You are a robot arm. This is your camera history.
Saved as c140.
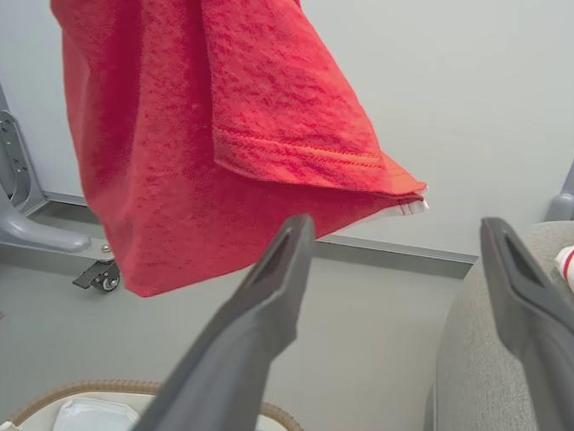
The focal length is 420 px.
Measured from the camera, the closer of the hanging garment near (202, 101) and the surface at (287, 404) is the hanging garment near (202, 101).
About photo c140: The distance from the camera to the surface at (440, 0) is 52.0 cm.
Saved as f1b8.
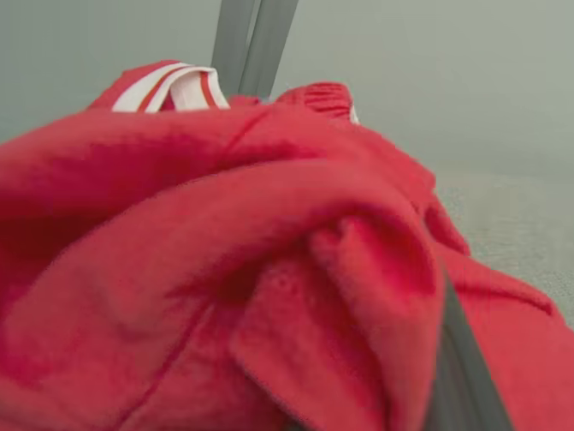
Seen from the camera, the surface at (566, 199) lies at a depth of 34.6 cm.
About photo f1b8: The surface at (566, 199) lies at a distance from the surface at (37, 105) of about 55.6 cm.
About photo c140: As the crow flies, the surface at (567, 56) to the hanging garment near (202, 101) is 56.1 cm.
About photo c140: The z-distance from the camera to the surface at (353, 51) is 59.3 cm.
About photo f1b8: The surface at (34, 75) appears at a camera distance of 48.1 cm.
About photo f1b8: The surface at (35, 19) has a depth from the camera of 43.9 cm.
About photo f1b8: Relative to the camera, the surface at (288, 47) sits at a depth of 50.0 cm.
